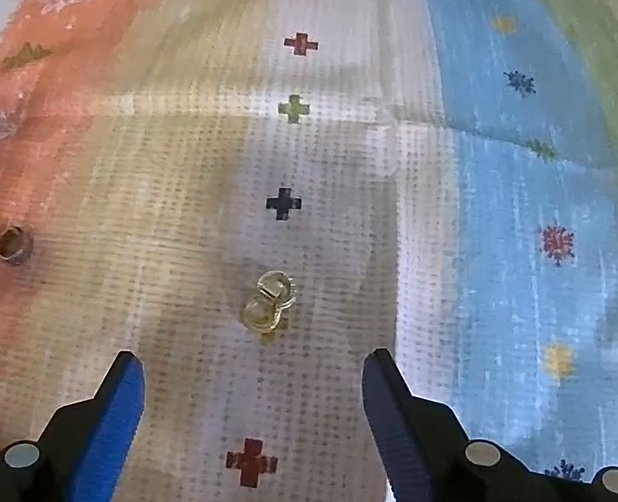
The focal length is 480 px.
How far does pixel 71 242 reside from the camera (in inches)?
8.42

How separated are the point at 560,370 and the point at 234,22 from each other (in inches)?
10.77

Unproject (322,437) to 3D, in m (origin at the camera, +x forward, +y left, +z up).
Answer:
(0.178, -0.006, -0.073)

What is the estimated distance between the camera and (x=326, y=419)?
18.1 centimetres

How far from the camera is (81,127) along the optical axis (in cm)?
24.4

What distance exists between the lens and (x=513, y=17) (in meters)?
0.306

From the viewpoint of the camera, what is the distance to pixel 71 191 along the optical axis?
0.741ft

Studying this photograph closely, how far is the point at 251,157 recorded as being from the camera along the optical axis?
0.235 metres

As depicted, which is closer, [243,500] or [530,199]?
[243,500]

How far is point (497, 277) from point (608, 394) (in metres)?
0.083

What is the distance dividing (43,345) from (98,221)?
66 millimetres

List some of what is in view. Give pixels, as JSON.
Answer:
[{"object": "small metal ring", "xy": [14, 245]}]

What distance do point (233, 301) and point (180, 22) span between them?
0.196 meters

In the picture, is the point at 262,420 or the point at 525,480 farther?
the point at 262,420

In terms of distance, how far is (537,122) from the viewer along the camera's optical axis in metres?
0.258

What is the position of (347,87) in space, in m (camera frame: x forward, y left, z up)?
(0.256, -0.022, 0.091)

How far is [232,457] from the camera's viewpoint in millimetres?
175

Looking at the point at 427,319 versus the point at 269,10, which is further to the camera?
the point at 269,10
